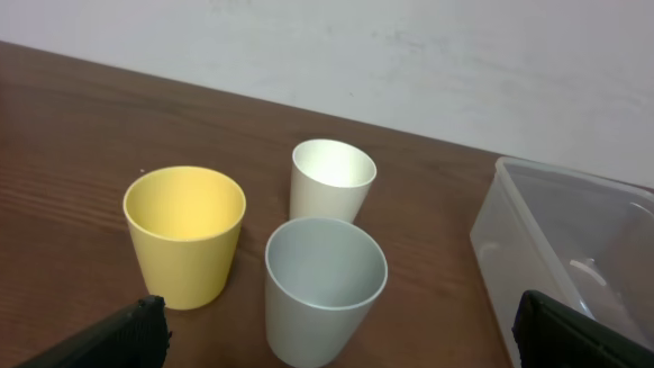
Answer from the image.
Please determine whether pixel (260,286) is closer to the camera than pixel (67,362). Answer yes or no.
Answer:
No.
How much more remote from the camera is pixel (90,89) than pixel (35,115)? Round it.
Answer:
3 inches.
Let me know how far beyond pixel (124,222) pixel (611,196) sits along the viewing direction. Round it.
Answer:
2 inches.
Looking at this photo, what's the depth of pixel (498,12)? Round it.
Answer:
20 inches.
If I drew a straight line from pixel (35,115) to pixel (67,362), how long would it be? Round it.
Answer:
19 inches.
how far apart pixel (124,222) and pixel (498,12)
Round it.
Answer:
21 inches.
